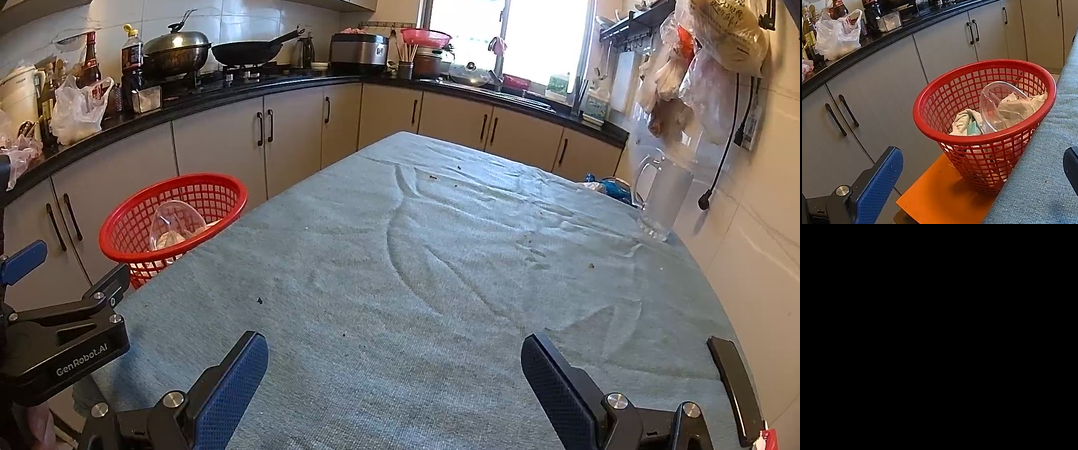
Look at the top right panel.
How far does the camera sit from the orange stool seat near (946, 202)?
0.35 meters

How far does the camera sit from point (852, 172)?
0.66 meters

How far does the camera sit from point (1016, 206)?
0.13 meters

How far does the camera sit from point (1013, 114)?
0.24 meters

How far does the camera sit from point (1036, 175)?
0.14 meters

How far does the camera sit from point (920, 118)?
0.26 meters

